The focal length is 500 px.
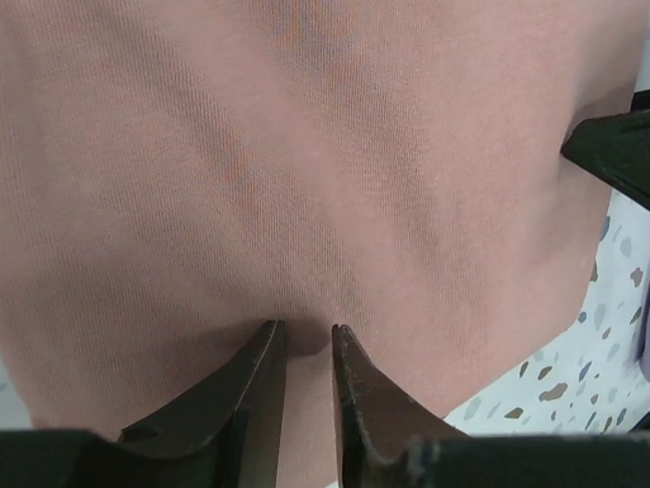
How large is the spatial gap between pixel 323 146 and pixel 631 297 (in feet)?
0.97

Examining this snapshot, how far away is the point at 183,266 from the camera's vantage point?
4.99 inches

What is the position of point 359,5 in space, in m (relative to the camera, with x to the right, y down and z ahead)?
(0.009, -0.060, 0.123)

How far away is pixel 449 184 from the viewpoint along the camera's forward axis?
15.7 cm

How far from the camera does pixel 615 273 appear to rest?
30.8cm

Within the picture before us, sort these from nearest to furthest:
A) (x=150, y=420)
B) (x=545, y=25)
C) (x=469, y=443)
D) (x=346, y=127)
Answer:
(x=469, y=443) < (x=150, y=420) < (x=346, y=127) < (x=545, y=25)

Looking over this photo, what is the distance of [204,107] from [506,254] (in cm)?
12.0

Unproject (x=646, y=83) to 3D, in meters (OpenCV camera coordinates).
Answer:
(0.175, -0.087, 0.262)

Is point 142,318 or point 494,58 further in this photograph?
point 494,58

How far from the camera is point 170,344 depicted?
131 millimetres

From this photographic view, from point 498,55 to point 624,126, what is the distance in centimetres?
5.2

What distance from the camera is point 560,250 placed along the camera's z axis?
0.675 feet

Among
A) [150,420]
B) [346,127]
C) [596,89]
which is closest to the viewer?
[150,420]

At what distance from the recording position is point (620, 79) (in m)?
0.19

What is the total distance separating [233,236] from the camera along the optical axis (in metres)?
0.13

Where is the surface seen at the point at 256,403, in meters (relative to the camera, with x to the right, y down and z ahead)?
(-0.012, 0.029, 0.088)

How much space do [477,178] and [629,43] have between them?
90 millimetres

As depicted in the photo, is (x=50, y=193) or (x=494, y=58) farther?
(x=494, y=58)

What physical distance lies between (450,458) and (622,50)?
20.5 centimetres

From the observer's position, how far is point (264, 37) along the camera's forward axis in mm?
118

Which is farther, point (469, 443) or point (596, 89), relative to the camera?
point (596, 89)

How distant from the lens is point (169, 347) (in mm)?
131

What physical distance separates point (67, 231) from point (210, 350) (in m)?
0.05
